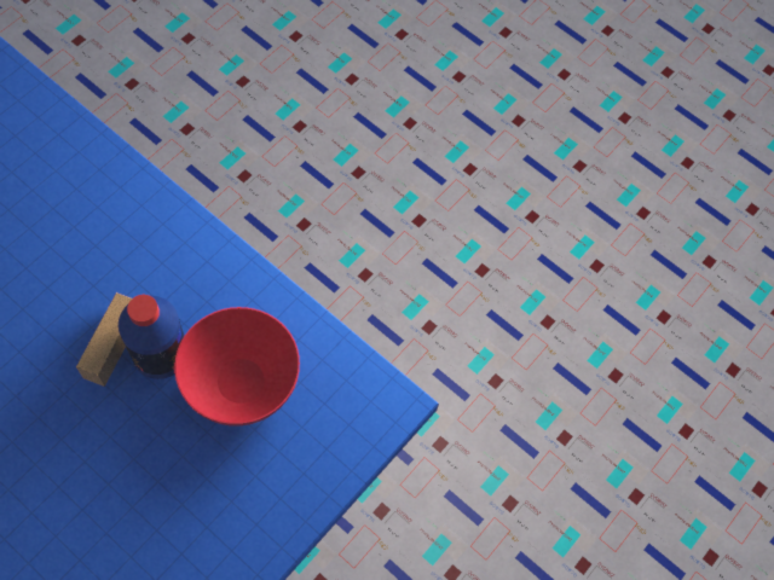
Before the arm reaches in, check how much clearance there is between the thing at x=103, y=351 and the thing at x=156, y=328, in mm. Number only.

7

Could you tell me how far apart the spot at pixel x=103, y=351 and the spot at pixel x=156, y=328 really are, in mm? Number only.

96

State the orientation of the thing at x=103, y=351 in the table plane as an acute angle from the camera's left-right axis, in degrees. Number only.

69

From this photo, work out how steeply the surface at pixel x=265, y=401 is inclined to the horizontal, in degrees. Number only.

40

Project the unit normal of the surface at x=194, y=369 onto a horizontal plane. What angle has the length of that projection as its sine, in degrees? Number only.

49

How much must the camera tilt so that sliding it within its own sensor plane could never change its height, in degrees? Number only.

24

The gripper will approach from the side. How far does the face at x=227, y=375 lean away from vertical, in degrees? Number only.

90

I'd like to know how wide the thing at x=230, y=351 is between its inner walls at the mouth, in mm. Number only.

129

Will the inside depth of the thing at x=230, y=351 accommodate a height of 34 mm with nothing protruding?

Yes.

